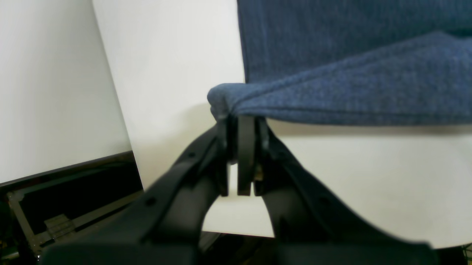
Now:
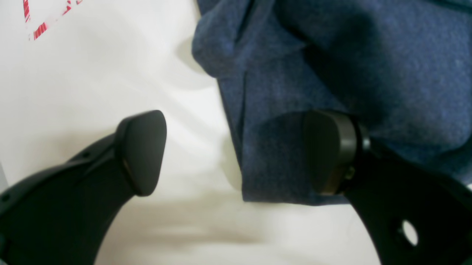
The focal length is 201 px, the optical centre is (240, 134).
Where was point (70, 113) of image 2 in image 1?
[171, 34]
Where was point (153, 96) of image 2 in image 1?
[232, 10]
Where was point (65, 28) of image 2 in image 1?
out of view
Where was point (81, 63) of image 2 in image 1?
out of view
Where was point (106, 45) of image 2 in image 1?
out of view
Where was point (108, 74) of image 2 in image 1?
out of view
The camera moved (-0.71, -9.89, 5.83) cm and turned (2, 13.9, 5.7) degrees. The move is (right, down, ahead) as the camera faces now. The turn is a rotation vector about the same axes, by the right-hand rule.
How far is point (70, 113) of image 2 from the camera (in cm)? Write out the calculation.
Same point in image 1: (171, 34)
Lens distortion: small
With the camera's turn undone = (171, 34) rotated by (-2, -13.9, -5.7) degrees = (101, 41)
Parallax in y = 41 − 113 = -72 px
Pixels from centre = 41 − 134 = -93 px
Depth = (focal length × move down − pixels from centre × move ahead) ÷ parallax = (201 × (-9.89) − (-93) × 5.83) ÷ (-72) = (-1987.89 − (-542.19)) ÷ (-72) = -1445.7 ÷ (-72) = 20.1 cm
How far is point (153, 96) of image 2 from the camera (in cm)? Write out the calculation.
Same point in image 1: (232, 10)
Lens distortion: small
With the camera's turn undone = (232, 10) rotated by (-2, -13.9, -5.7) degrees = (170, 18)
Parallax in y = 18 − 96 = -78 px
Pixels from centre = 18 − 134 = -116 px
Depth = (focal length × move down − pixels from centre × move ahead) ÷ parallax = (201 × (-9.89) − (-116) × 5.83) ÷ (-78) = (-1987.89 − (-676.28)) ÷ (-78) = -1311.61 ÷ (-78) = 16.8 cm
